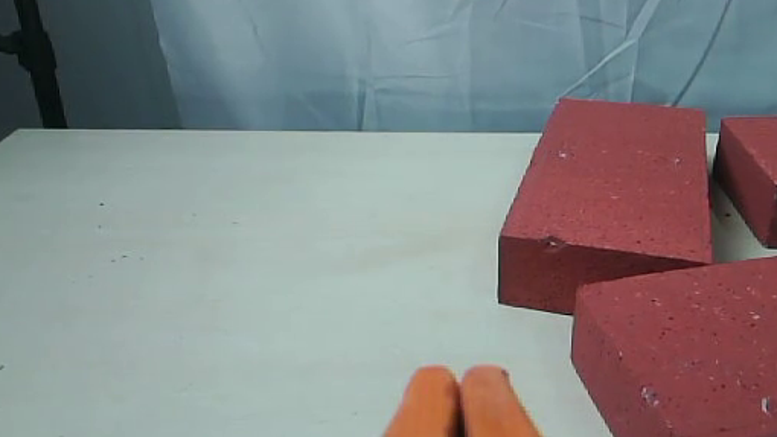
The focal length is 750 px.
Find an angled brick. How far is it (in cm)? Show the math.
Location: (614, 191)
Opposite edges: (511, 207), (709, 207)
Span in pixels = 709 - 511 = 198 px
Physical span ≈ 12.2 cm
Depth = focal length × physical span / span in pixels = 750 × 12.2 / 198 = 46.2 cm
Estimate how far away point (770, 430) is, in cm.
30.1
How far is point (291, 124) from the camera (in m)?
0.741
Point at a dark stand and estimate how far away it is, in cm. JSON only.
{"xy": [35, 49], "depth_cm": 71.9}
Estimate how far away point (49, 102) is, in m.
0.741
